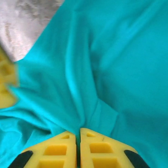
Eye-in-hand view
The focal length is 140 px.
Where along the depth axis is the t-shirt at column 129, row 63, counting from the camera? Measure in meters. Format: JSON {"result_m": 0.160}
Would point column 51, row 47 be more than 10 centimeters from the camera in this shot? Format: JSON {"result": true}
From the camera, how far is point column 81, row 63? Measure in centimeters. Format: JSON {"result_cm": 17.8}
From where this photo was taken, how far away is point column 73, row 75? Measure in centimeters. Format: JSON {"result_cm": 16.7}
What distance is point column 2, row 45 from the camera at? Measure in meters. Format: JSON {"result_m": 0.126}
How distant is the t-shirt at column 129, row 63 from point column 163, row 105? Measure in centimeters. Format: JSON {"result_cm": 5.7}
